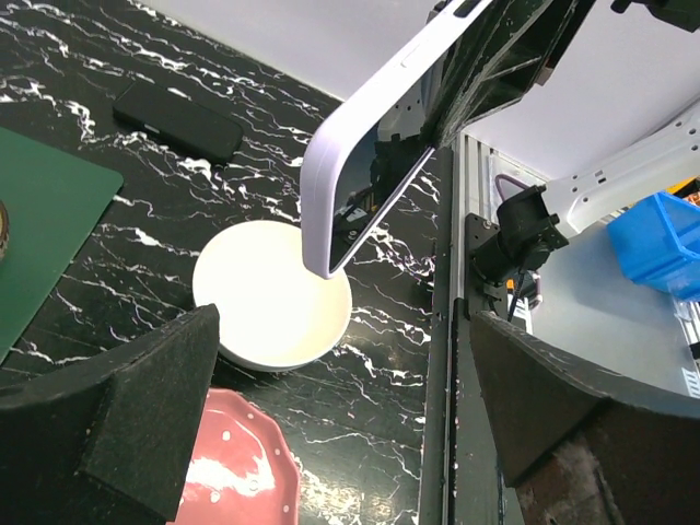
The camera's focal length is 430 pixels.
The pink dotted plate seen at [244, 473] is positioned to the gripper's left.
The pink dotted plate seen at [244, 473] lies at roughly 0.376 m from the camera.
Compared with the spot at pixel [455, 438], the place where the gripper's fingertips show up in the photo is higher.
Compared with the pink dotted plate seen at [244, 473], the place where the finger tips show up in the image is higher.
